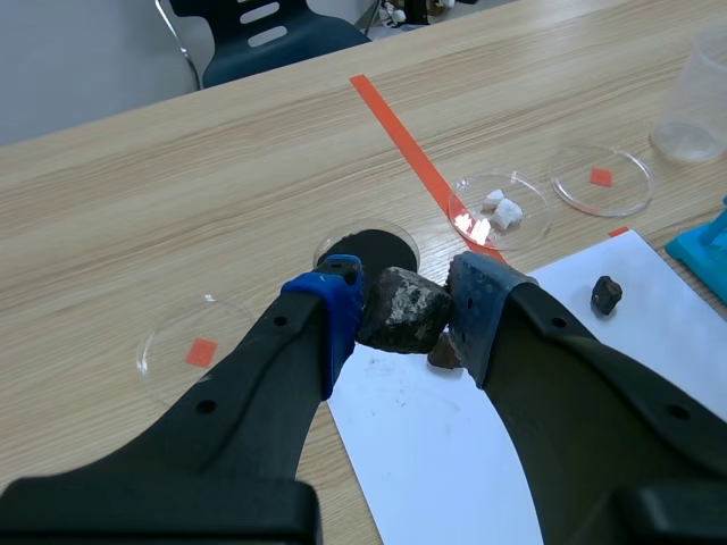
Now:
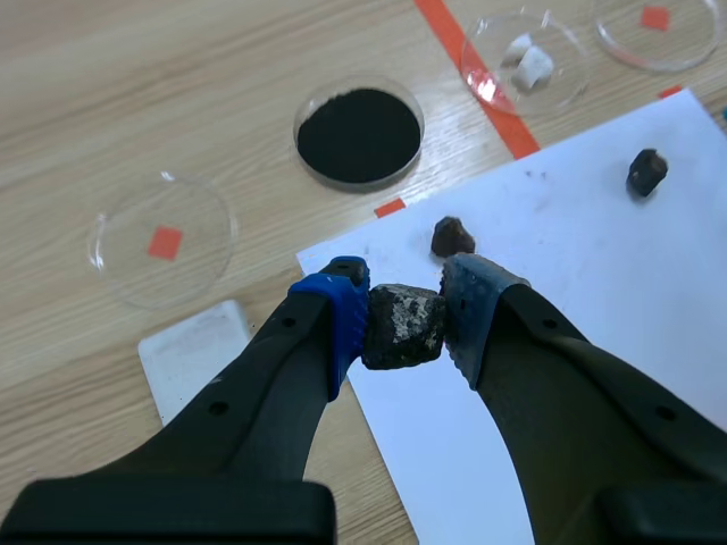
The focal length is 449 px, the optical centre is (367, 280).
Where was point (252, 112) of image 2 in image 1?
[280, 248]
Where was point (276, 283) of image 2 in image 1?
hidden
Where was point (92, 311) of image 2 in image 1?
[133, 411]
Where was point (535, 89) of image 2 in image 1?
[509, 229]
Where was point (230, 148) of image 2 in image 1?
[261, 276]
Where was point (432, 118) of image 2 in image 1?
[426, 253]
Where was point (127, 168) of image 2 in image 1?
[175, 291]
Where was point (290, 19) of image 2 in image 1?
[313, 178]
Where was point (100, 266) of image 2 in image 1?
[145, 372]
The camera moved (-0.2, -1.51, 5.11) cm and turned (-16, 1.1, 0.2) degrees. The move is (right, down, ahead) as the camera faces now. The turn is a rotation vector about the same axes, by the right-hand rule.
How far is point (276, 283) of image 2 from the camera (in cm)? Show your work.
Match in image 1: hidden, so can't triangulate
Depth by eye ≈ 27.4 cm
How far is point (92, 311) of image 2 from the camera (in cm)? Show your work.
Match in image 1: (133, 411)
Lens distortion: small
Without the rotation = (133, 411) rotated by (16, -1.1, -0.2) degrees = (132, 284)
Disparity in x = 132 - 92 = 40 px
Pixels from centre = 132 - 367 = -235 px
Depth = (focal length * move right - pixels from centre * move ahead) / disparity = (449 * (-0.2) - (-235) * 5.11) / 40 = (-89.8 - (-1200.85)) / 40 = 1111.05 / 40 = 27.8 cm
